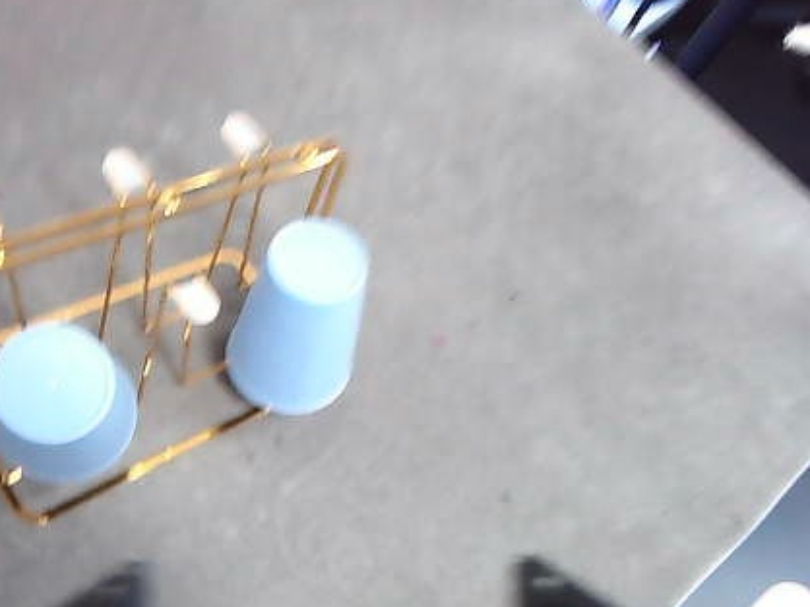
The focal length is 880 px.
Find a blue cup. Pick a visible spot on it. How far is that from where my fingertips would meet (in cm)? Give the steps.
Where the fingertips would meet: at (329, 588), depth: about 13.3 cm
Blue cup: at (297, 330), depth: about 49.5 cm
Ahead = object depth - fingertip depth = 49.5 - 13.3 = 36.2 cm
Right of the fingertips: about -1.9 cm
Down from the fingertips: about -7.2 cm
Total distance = sqrt(ahead^2 + right^2 + down^2) = sqrt(36.2^2 + (-1.9)^2 + (-7.2)^2) = 37.0 cm
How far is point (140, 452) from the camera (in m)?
0.571
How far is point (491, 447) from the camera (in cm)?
64.2
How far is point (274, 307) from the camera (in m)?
0.491
